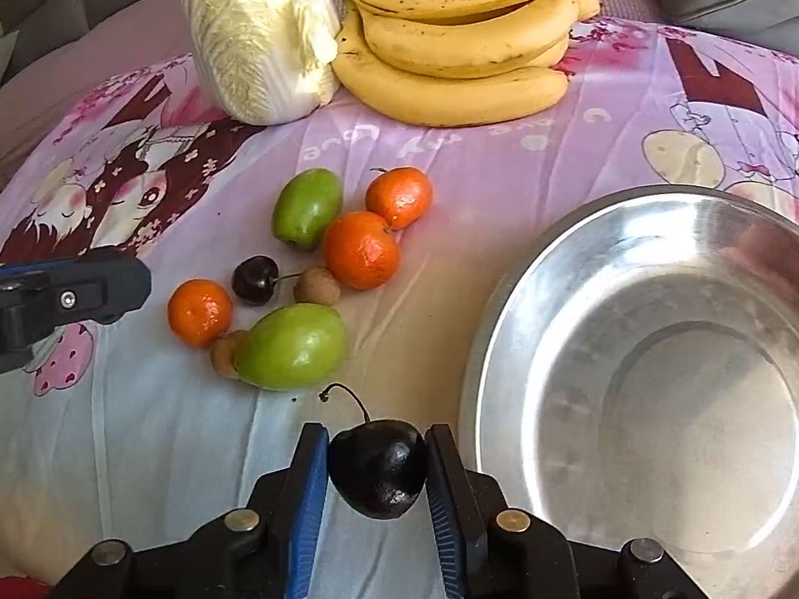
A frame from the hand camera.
Suppose the image is cut in two down the middle and only the left piece is saved. Is the napa cabbage in the saved piece?
Answer: yes
Suppose the napa cabbage gets nudged to the left in the picture; would it end up more centred?
Answer: no
